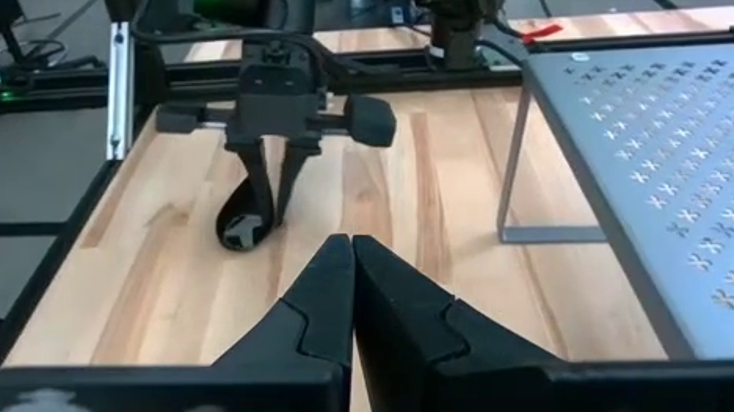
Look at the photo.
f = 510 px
the spot at (7,295) depth (from camera)	145.9 cm
camera depth of the spot at (163,191)	47.1 cm
camera depth of the spot at (162,7)	31.3 cm
depth at the spot at (692,298)	17.9 cm
